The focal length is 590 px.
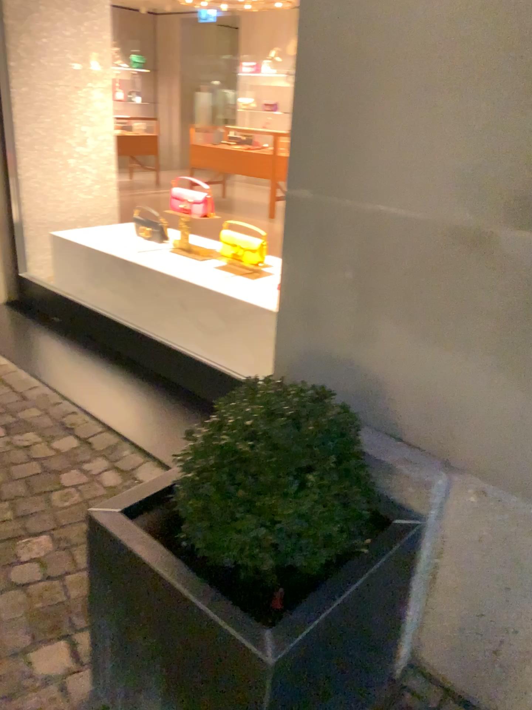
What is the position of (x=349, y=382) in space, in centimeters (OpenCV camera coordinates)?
(21, 9, 145)

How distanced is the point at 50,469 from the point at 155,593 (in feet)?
4.06

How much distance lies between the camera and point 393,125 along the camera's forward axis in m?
1.19

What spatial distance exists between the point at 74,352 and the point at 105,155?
61.7 inches

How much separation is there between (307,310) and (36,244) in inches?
108

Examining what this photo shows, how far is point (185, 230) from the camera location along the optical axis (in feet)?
11.7

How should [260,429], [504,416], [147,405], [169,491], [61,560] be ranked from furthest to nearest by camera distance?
[147,405], [61,560], [169,491], [504,416], [260,429]

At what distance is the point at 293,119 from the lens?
135 centimetres

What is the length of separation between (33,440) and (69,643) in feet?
3.30

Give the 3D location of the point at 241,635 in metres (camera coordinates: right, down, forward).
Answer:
(-0.04, 0.46, 0.94)

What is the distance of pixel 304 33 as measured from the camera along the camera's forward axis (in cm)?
127

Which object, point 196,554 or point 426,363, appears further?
point 426,363

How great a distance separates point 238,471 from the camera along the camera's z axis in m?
1.10

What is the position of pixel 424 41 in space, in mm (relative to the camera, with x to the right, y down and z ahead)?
(300, -576, 1111)

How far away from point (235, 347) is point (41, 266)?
1.77 meters

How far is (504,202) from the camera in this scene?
3.58ft

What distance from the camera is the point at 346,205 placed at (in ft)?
4.33

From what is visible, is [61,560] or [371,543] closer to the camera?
[371,543]

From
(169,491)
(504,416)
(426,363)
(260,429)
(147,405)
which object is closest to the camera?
(260,429)

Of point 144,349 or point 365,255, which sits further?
point 144,349

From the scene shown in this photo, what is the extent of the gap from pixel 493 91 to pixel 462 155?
0.39 ft

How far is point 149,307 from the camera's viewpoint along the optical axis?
3033mm

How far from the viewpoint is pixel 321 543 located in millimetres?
1106
